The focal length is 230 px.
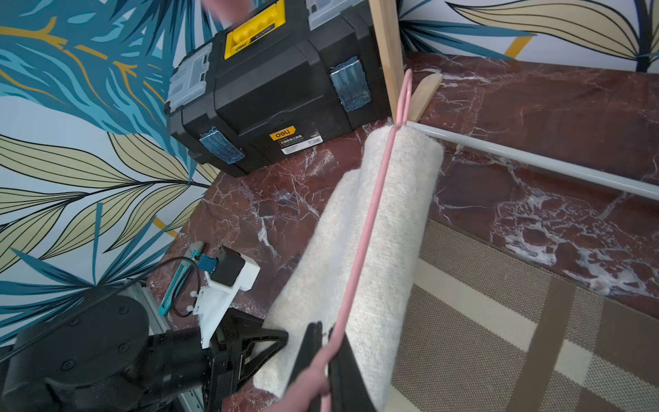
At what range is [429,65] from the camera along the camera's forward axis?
0.442 meters

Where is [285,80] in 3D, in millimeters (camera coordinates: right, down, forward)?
(-57, -169, 345)

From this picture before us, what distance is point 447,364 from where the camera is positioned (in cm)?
27.2

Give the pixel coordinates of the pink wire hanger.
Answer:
(367,228)

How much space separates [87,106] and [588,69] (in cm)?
81.0

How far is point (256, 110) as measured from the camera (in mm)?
383

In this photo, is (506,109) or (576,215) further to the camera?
(506,109)

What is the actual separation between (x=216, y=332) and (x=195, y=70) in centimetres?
41.0

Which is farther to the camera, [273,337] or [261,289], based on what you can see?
[261,289]

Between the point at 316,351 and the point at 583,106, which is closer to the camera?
the point at 316,351

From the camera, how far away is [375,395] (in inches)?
6.02

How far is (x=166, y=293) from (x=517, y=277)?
0.612m

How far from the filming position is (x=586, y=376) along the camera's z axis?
22.7 cm

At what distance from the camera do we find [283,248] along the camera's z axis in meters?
0.429

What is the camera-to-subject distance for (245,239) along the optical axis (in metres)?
0.473

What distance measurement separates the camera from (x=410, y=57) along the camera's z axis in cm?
46.9

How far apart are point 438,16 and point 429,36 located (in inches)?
1.47

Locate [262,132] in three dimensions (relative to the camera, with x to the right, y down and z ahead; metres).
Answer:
(-0.109, -0.117, 0.413)
